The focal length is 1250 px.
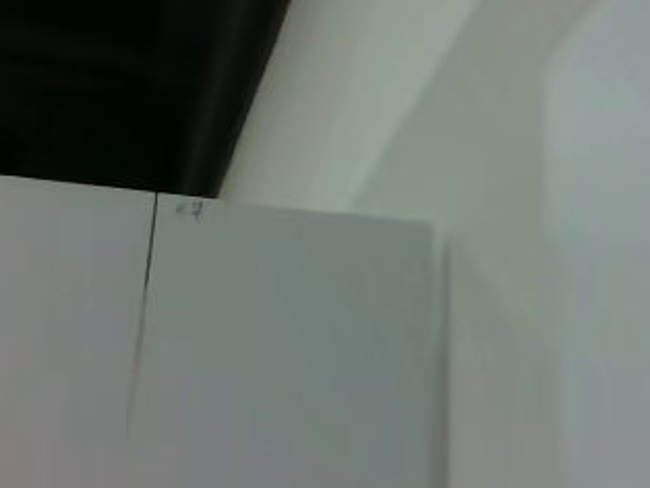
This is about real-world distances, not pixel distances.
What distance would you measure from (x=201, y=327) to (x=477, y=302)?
34.5 cm

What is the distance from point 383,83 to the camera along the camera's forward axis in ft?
6.292

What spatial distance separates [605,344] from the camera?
107.5 centimetres

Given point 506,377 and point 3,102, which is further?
point 3,102

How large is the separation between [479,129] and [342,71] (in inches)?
29.84

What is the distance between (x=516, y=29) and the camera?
139.7 cm

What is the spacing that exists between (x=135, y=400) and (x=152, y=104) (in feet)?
9.941

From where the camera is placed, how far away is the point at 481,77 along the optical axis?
1.490 m

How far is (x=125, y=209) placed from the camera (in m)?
1.586

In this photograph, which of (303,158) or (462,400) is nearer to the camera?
(462,400)

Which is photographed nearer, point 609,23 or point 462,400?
point 609,23

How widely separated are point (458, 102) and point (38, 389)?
2.018 feet

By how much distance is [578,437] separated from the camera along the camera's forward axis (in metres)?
1.113

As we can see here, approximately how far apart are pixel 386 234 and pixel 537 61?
1.235ft

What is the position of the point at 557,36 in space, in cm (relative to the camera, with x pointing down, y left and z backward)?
(-21.4, -23.9, -127.2)

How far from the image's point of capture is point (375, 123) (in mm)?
1947

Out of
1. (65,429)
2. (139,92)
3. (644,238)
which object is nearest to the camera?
(644,238)

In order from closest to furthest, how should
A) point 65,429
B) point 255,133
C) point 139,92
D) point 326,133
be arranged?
point 65,429 < point 326,133 < point 255,133 < point 139,92

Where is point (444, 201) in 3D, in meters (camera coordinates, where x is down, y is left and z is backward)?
(-0.054, -0.152, -1.588)

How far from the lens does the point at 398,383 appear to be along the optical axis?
61.08 inches

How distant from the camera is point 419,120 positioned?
172.9 cm

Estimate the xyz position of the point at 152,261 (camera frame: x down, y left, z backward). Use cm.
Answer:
(2.1, 21.3, -156.6)

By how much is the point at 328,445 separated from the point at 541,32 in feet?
1.828
